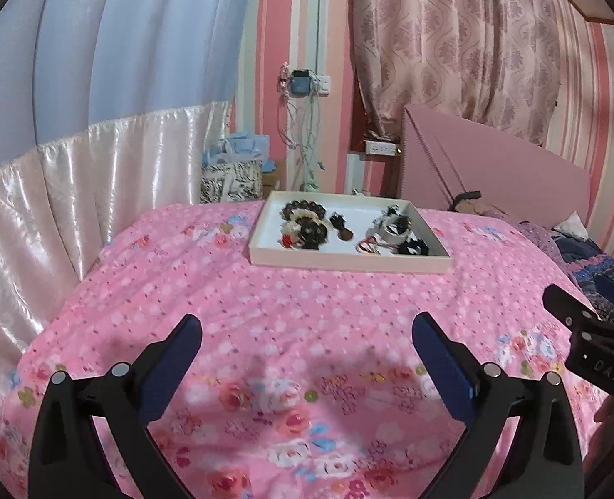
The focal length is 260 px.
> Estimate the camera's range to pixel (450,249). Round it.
46 cm
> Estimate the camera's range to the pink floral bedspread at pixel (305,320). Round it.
31 cm
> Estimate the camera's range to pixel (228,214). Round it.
53 cm
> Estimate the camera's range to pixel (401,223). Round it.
47 cm
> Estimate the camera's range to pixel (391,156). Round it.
117 cm
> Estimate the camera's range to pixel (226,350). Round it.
26 cm
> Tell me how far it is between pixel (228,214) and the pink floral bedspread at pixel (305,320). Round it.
32 cm
